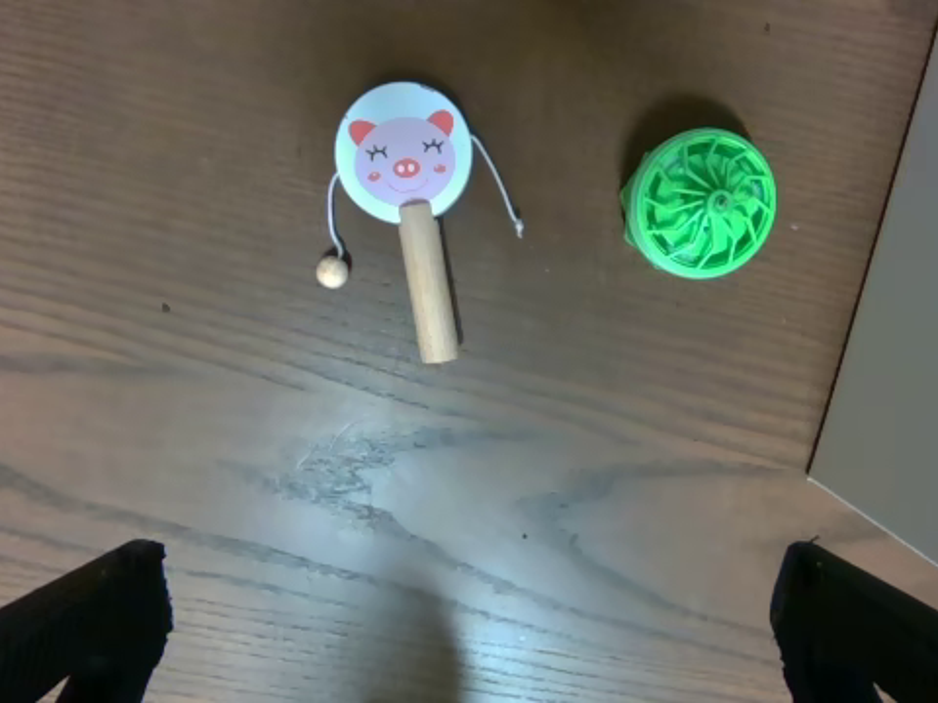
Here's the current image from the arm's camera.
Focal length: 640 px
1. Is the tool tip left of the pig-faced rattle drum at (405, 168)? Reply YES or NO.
NO
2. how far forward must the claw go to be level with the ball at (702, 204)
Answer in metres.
0.147
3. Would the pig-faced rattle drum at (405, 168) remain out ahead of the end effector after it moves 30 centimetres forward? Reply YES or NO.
NO
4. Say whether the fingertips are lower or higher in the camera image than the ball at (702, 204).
lower
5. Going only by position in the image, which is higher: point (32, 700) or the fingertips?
the fingertips
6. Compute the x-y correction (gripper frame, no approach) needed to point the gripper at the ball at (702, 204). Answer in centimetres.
8.3 right, 2.2 up
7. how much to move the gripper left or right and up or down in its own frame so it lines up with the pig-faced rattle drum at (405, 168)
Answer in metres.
0.020 left, 0.031 up
